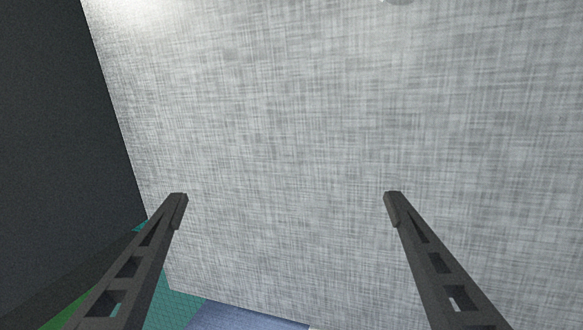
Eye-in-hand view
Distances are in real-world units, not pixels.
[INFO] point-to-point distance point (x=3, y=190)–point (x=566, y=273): 718 millimetres
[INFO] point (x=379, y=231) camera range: 278 millimetres
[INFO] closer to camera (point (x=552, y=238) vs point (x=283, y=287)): Point (x=552, y=238)
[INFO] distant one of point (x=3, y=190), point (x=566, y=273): Point (x=3, y=190)
